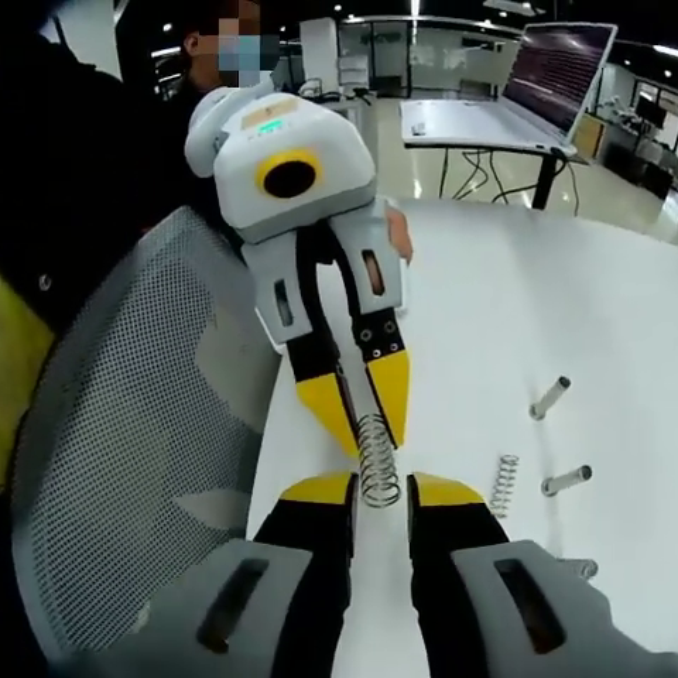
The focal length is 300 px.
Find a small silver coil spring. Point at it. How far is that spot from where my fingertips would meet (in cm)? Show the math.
Where the fingertips would meet: at (384, 481), depth ≈ 12.5 cm
Small silver coil spring: at (382, 490), depth ≈ 11.7 cm
Forward = object depth − fingertip depth = 11.7 − 12.5 = -0.8 cm
Right of the fingertips ≈ -0.1 cm
Down from the fingertips ≈ 0.1 cm
Distance = √(forward² + right² + down²) = √((-0.8)² + (-0.1)² + 0.1²) = 0.8 cm
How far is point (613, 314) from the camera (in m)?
0.31
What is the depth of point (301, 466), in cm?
23.0
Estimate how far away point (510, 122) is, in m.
0.38
